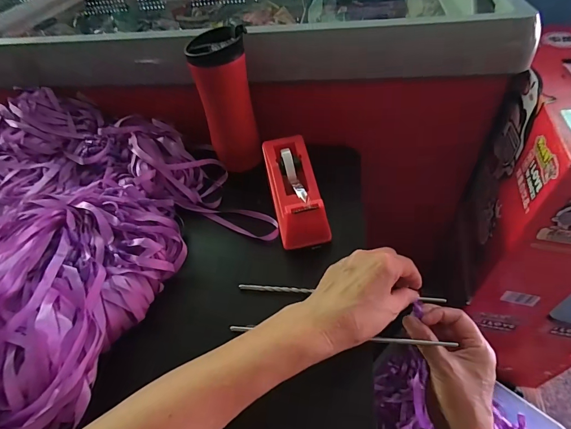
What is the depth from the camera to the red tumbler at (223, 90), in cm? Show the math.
Edge pixels: (214, 28), (233, 172)
Physical size parallel to the image plane: about 20.8 cm
Apparent size = sqrt((233 - 214)^2 + (172 - 28)^2) = 145 px
Focal length: about 330 px
Distance from the camera = focal length * physical size / apparent size = 330 * 20.8 / 145 = 47.3 cm
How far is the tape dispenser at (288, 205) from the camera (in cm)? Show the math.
Edge pixels: (284, 137), (308, 247)
Physical size parallel to the image plane: about 14.4 cm
Apparent size = sqrt((308 - 284)^2 + (247 - 137)^2) = 113 px
Distance from the camera = focal length * physical size / apparent size = 330 * 14.4 / 113 = 42.1 cm
